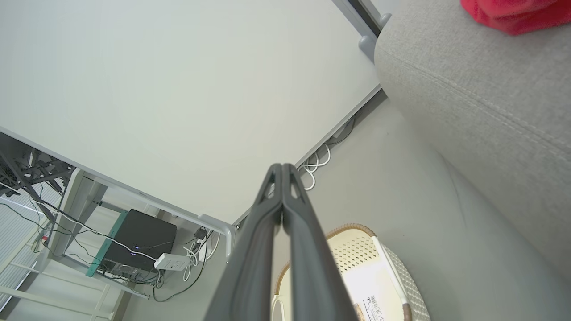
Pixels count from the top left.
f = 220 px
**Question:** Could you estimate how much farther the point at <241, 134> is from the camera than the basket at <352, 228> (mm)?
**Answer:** 338 millimeters

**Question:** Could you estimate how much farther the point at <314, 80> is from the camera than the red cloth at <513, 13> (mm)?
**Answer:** 553 millimeters

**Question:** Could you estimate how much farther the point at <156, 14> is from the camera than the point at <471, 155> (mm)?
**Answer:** 320 millimeters

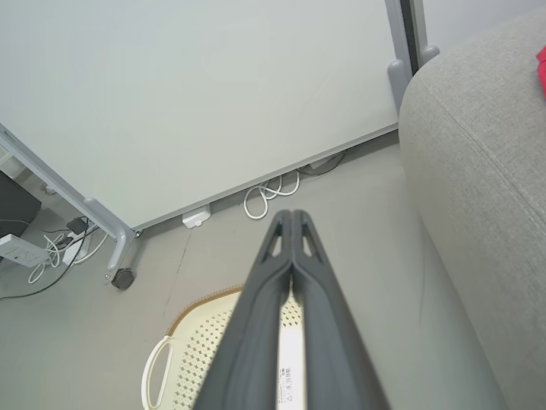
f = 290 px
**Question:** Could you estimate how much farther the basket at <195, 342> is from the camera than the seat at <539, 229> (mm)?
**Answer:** 366 millimeters

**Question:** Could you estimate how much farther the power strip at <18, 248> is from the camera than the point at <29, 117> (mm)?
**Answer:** 384 millimeters

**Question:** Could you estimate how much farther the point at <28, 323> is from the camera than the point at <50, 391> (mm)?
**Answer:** 277 millimeters

